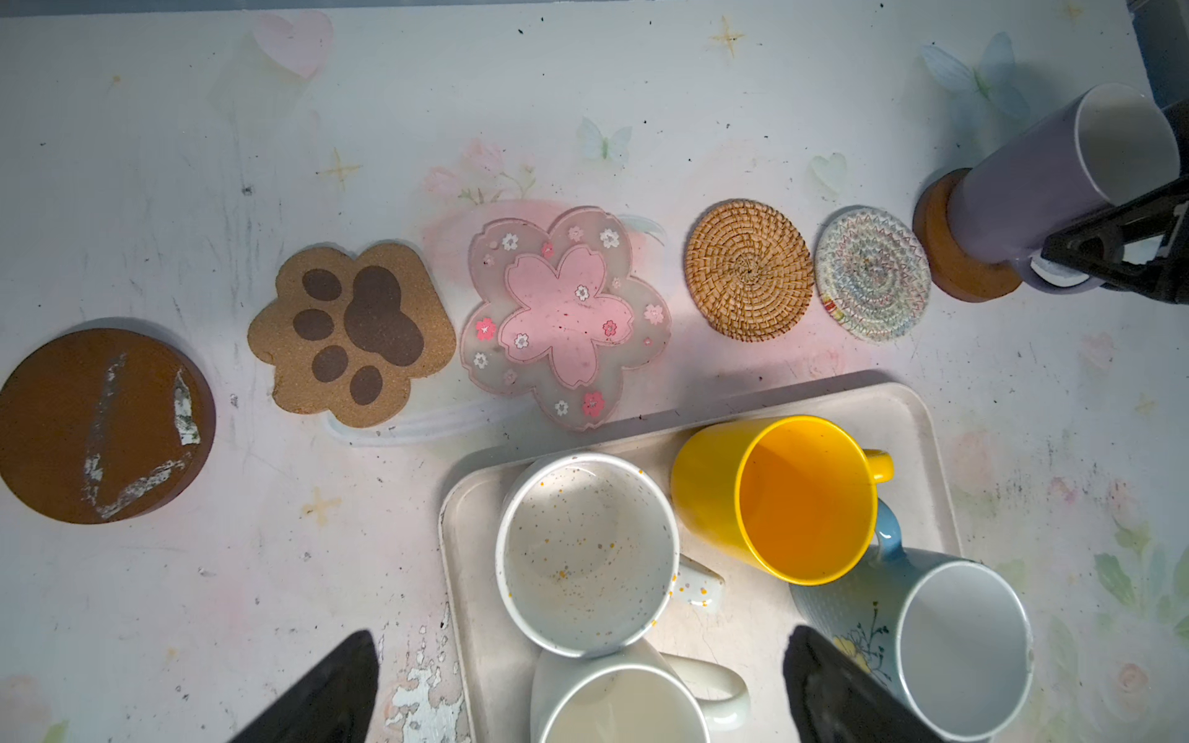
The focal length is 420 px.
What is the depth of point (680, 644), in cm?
29.4
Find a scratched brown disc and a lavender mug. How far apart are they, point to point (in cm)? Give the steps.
Scratched brown disc: at (105, 400), depth ≈ 24.7 cm
Lavender mug: at (1059, 163), depth ≈ 27.3 cm
Offset in the image plane ≈ 61.3 cm
Depth offset = 27.3 − 24.7 = 2.6 cm
Straight-line distance = √(offset in the image plane² + depth offset²) = √(61.3² + 2.6²) = 61.4 cm
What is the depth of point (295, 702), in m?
0.07
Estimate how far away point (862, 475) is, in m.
0.22
